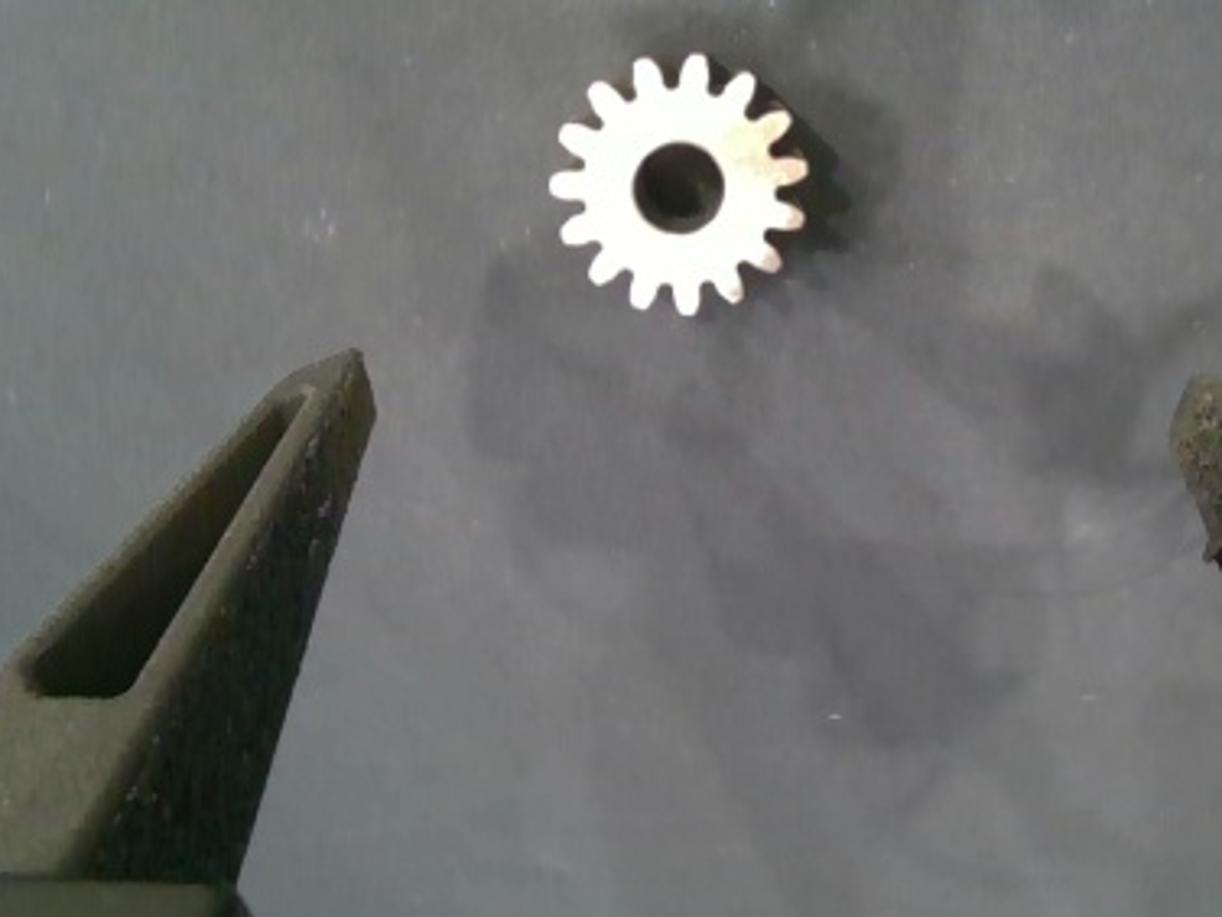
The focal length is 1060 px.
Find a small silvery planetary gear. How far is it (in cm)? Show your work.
Position in the image: (680, 180)
Opposite edges: (670, 290), (685, 62)
Size in the image = sqrt((685 - 670)^2 + (290 - 62)^2) = 228 px
Physical size: about 3.7 cm
Depth = focal length * physical size / size in the image = 1060 * 3.7 / 228 = 17.2 cm
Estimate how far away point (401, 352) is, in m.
0.210
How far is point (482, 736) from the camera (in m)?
0.244
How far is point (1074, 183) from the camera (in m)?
0.196
